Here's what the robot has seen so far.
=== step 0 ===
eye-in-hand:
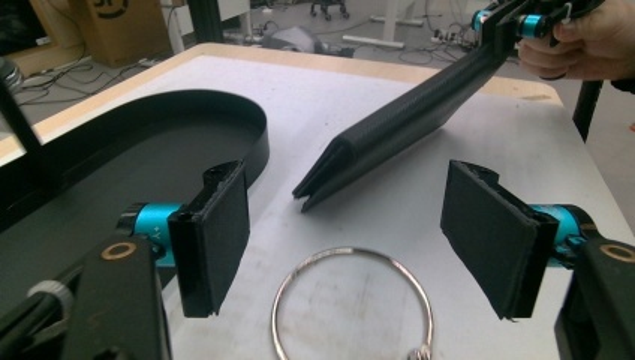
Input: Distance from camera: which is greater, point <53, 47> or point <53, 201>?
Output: point <53, 47>
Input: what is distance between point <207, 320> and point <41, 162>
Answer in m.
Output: 0.184 meters
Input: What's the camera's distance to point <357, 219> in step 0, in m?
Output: 0.235 meters
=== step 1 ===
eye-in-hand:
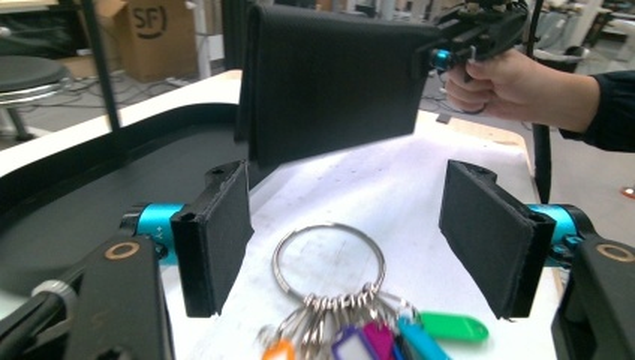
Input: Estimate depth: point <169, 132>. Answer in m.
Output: 0.402 meters
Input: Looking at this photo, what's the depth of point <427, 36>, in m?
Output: 0.279 meters
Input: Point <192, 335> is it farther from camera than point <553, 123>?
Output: no
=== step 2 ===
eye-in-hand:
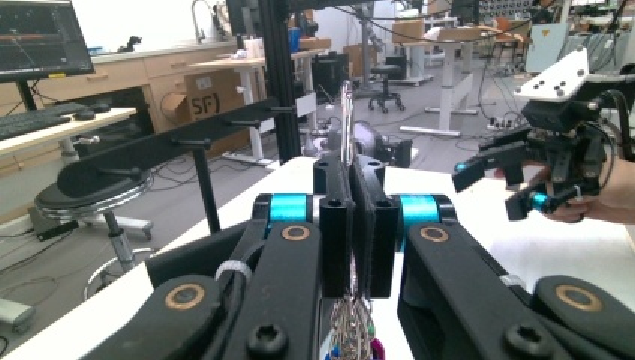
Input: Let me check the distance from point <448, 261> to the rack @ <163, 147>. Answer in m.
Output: 0.259 meters
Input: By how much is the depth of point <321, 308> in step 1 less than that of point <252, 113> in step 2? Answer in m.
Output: 0.150 meters
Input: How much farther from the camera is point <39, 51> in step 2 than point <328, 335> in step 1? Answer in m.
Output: 1.189 meters
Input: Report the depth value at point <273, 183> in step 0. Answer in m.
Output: 0.266 meters
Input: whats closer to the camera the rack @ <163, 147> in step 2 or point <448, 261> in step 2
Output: point <448, 261> in step 2
